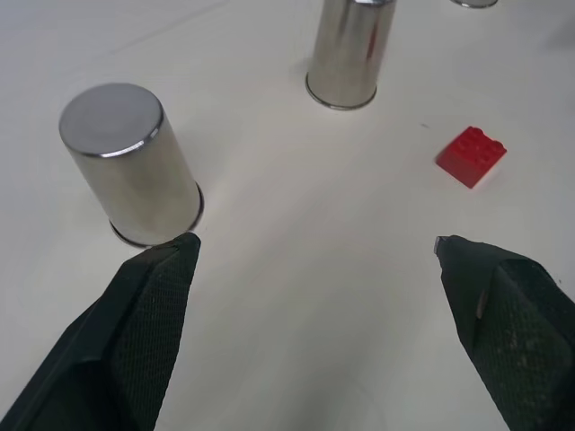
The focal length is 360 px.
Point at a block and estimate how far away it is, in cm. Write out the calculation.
Position in the image: (472, 154)
Edges: (452, 174), (488, 137)
Span in the image = √((488 - 452)² + (174 - 137)²) = 52 px
True span ≈ 3.6 cm
Distance = focal length × true span / span in the image = 360 × 3.6 / 52 = 24.9 cm
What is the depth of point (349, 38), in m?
0.236
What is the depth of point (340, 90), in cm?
26.7
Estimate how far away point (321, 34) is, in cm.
24.9
